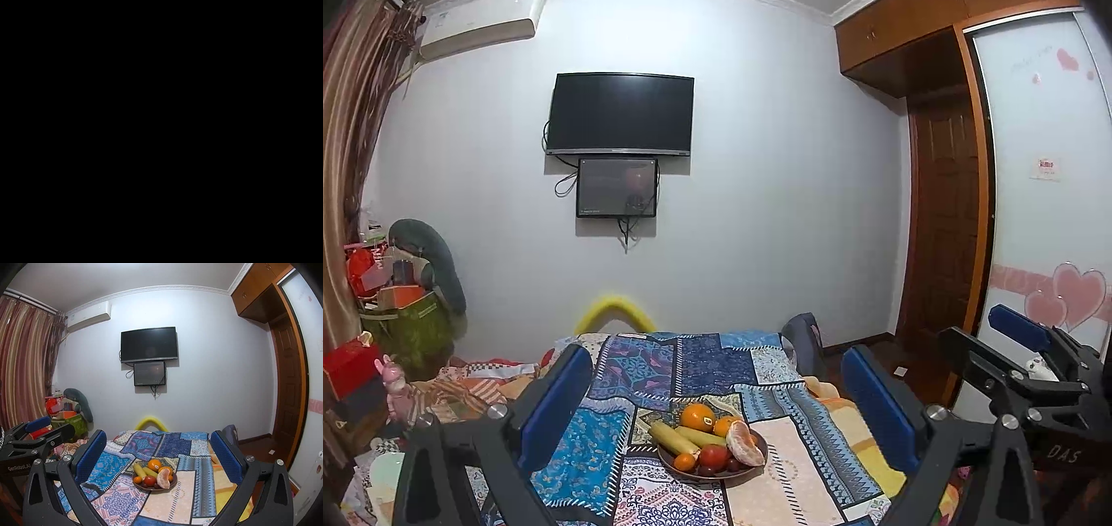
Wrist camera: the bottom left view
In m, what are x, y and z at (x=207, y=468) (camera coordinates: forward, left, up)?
(0.496, -0.237, -0.341)

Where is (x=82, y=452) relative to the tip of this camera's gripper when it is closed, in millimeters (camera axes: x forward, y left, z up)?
(-50, 61, -8)

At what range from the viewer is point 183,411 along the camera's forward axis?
158.7 centimetres

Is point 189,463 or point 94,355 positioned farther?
point 94,355

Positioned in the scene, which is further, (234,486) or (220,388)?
(220,388)

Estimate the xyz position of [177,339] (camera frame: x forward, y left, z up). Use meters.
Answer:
(1.452, -0.246, 0.728)

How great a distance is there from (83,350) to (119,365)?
0.725 meters

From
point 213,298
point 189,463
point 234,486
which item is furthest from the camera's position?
point 213,298

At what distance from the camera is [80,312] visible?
4.645 feet

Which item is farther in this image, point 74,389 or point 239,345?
point 74,389

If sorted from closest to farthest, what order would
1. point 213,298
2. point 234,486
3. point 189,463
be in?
point 234,486 < point 189,463 < point 213,298

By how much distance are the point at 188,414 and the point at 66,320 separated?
2.745 meters

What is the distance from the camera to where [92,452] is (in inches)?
3.52

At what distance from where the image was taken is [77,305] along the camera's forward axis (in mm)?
1480

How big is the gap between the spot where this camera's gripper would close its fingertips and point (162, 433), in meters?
0.829

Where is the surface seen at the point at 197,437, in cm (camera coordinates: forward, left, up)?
(77.4, -26.3, -27.3)

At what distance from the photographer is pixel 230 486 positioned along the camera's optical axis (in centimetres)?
34.8

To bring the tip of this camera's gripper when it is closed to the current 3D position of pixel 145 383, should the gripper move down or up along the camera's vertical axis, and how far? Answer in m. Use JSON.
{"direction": "up", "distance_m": 0.201}

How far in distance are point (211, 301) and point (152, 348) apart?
125.3 centimetres

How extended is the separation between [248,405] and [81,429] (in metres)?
2.477

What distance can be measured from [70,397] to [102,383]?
571mm

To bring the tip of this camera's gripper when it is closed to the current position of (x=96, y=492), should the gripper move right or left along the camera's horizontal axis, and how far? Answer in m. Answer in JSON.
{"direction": "left", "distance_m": 0.238}

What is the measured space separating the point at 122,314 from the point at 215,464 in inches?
79.32

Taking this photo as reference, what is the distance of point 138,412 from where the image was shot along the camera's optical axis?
5.379 feet

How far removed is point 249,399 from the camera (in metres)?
1.483

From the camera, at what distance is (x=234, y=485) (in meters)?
0.349

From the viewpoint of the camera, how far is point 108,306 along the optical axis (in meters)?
1.419
